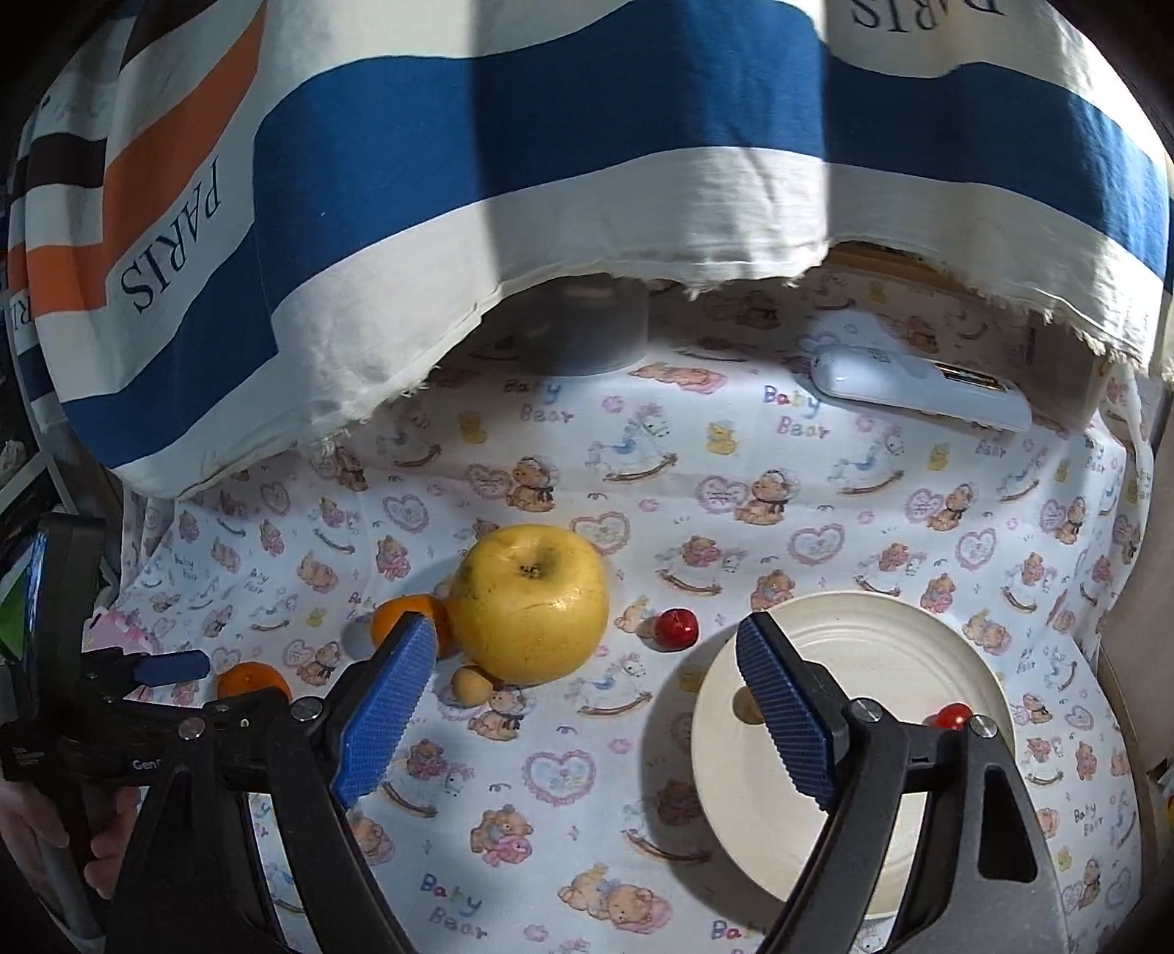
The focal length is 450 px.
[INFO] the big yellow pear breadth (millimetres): 84
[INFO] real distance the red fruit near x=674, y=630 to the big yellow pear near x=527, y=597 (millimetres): 93
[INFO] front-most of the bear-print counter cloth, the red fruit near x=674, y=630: bear-print counter cloth
